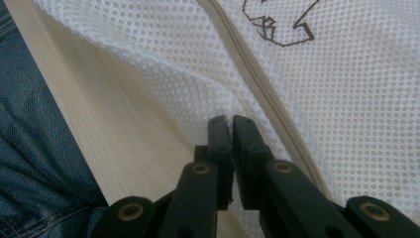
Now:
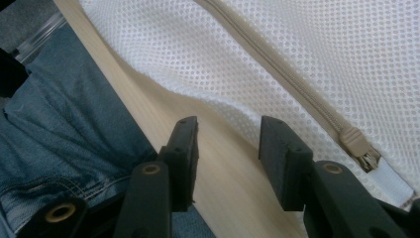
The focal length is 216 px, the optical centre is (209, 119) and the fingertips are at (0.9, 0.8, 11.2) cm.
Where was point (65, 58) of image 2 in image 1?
[17, 70]
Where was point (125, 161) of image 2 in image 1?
[80, 190]
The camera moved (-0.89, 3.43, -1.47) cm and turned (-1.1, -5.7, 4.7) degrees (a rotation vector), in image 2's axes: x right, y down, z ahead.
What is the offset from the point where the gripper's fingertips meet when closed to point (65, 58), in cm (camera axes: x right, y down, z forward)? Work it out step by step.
Same point in image 1: (17, 70)
Lens distortion: small
With the camera's turn undone = (17, 70) rotated by (1.1, 5.7, -4.7) degrees = (49, 84)
Shift in y = 84 − 58 = 26 px
Pixels from centre = 84 − 119 = -35 px
Depth = (focal length × move down − pixels from centre × move ahead) ÷ shift = (216 × 3.43 − (-35) × (-1.47)) ÷ 26 = (740.88 − 51.45) ÷ 26 = 689.43 ÷ 26 = 26.5 cm
Right of the camera ≈ -17.8 cm
Down from the camera ≈ -7.6 cm
From the fingertips = (right, down, depth) − fingertips = (-17.8, -7.6, 26.5) − (0.9, 0.8, 11.2) = (-18.7, -8.4, 15.3) cm
Between the fingers? no
